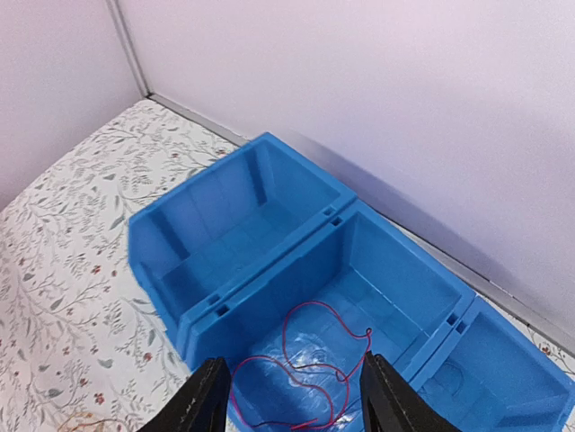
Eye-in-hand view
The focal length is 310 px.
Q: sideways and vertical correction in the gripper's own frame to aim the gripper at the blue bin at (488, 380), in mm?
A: Right 219 millimetres / down 187 millimetres
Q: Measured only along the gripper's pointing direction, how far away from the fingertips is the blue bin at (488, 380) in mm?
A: Roughly 89 millimetres
